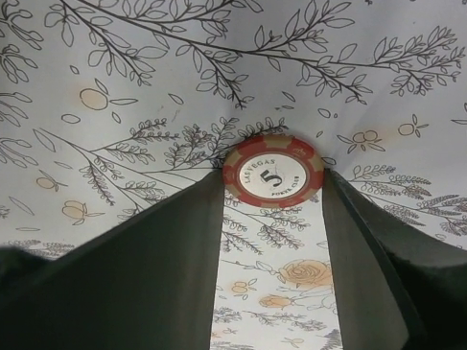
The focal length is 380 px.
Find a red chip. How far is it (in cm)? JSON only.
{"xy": [273, 171], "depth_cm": 14.4}
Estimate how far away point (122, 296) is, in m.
0.071
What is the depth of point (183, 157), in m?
0.144
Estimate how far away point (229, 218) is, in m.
0.170
